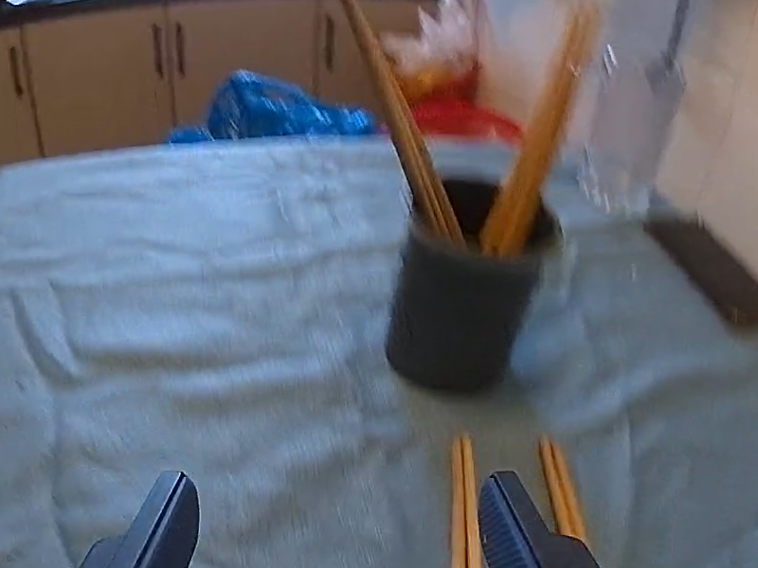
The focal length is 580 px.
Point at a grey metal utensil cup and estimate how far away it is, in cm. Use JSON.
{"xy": [458, 302], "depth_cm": 28.1}
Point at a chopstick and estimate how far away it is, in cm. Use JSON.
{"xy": [515, 204], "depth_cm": 30.1}
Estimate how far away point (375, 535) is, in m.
0.254
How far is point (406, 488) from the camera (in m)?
0.274
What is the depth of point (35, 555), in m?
0.225
